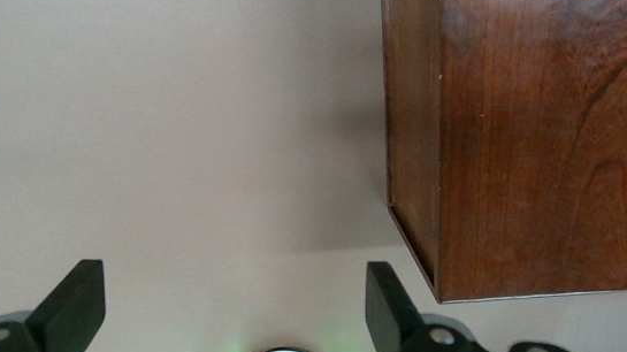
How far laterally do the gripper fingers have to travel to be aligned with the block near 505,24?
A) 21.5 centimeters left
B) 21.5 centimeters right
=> B
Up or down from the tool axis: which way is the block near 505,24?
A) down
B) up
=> B
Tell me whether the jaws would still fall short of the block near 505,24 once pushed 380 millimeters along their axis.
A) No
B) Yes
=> A
